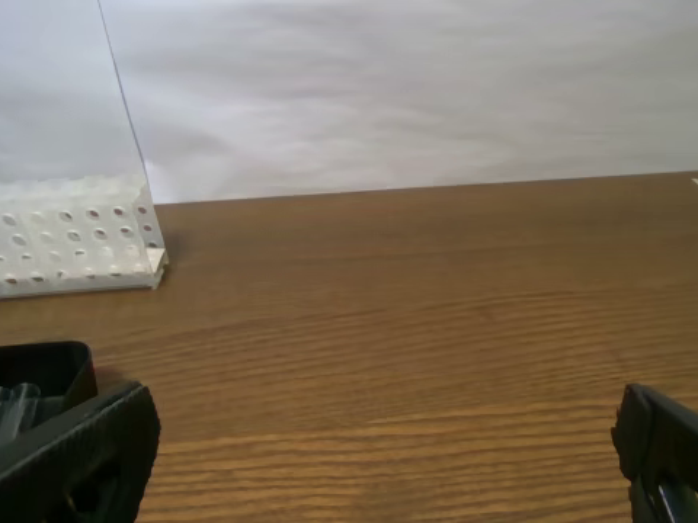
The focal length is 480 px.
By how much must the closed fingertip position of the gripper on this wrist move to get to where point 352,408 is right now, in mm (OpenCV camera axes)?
(-5, 71, 227)

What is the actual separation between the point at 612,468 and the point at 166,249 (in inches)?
18.18

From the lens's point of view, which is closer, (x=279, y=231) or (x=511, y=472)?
(x=511, y=472)

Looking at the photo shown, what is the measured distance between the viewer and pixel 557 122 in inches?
24.07

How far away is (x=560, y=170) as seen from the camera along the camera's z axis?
647 mm

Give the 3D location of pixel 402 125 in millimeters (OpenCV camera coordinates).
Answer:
(68, -173, 600)

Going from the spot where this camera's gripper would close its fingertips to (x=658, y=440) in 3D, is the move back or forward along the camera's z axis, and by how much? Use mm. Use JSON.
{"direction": "back", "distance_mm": 23}

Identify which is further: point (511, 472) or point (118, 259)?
point (118, 259)

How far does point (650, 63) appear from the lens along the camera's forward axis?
580mm

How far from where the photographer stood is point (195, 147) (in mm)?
596

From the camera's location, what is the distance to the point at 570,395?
32.2cm

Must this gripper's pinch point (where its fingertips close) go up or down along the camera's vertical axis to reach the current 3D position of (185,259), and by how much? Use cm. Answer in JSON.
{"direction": "up", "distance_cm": 3.2}

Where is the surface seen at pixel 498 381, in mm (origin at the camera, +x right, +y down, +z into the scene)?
(109, 87, 337)

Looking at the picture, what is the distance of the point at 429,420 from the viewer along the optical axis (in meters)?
0.311

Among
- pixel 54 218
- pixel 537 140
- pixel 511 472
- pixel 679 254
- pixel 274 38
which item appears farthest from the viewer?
pixel 537 140

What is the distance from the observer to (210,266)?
49.4cm

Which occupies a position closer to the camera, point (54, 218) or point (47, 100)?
point (54, 218)

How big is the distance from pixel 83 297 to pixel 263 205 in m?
0.233

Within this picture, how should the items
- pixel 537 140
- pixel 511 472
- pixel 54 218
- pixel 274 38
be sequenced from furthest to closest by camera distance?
1. pixel 537 140
2. pixel 274 38
3. pixel 54 218
4. pixel 511 472

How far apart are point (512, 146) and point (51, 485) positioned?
2.104 ft

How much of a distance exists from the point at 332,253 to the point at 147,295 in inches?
7.13

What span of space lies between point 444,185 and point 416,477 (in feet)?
1.466

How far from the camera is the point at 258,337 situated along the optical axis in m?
0.396

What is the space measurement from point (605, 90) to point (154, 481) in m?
0.678

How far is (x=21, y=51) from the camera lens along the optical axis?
1.752 feet

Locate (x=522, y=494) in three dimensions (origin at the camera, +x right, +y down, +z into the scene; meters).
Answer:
(0.099, 0.134, 0.262)

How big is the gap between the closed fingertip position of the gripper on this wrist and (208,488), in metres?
0.227
